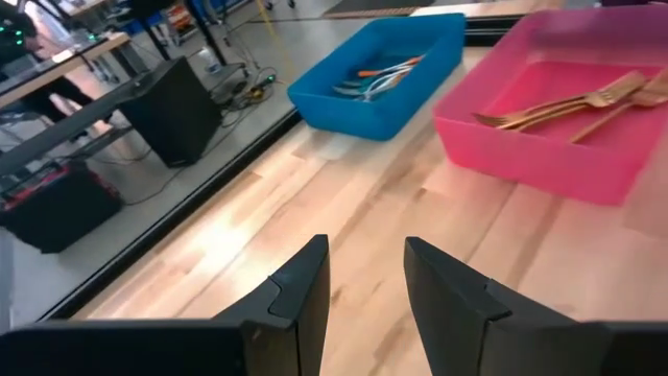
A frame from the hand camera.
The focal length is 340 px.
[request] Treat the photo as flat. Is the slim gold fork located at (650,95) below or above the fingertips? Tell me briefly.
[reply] In the photo, the slim gold fork located at (650,95) is above the fingertips.
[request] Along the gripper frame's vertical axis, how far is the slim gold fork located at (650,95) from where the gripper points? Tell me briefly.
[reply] It's 3.0 cm up in the gripper's frame.
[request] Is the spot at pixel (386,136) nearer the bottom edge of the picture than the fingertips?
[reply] No.
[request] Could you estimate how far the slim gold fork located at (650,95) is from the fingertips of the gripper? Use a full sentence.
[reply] The separation between the fingertips and the slim gold fork located at (650,95) measures 41.6 cm.
